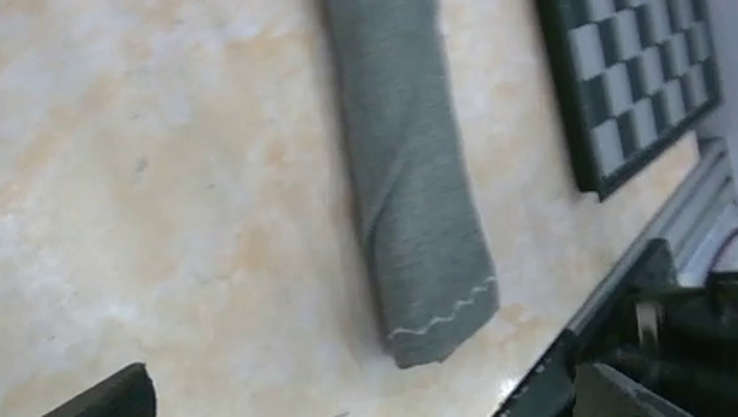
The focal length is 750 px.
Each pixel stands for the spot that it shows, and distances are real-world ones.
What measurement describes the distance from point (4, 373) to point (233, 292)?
0.102 m

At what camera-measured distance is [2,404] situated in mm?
249

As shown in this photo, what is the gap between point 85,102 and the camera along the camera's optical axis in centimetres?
28.6

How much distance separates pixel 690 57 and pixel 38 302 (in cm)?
62.8

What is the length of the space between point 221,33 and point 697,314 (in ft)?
0.750

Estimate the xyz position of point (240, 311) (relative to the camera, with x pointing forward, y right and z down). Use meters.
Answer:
(0.328, -0.057, 0.046)

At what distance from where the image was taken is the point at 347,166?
1.269 ft

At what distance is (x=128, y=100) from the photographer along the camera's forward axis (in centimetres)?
30.0

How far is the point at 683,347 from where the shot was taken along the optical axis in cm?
26.7

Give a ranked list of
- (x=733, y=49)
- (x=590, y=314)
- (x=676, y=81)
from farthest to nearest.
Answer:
(x=733, y=49)
(x=676, y=81)
(x=590, y=314)

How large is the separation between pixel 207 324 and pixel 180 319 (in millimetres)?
14

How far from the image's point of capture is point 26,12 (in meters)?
0.274

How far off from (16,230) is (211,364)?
0.097 m

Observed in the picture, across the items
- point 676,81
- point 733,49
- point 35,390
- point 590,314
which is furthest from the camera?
point 733,49

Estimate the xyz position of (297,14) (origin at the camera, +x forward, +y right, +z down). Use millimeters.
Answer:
(372, -35, -93)

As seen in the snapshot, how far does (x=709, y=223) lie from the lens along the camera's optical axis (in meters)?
0.759

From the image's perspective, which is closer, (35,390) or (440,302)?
(35,390)

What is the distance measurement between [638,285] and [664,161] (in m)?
0.141

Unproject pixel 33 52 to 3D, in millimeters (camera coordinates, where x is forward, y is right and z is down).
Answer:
(274, -121, -56)

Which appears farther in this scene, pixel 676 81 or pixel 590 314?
pixel 676 81

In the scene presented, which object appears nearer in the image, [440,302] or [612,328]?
[440,302]

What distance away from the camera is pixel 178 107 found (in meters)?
0.317

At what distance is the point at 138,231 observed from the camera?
0.971 feet
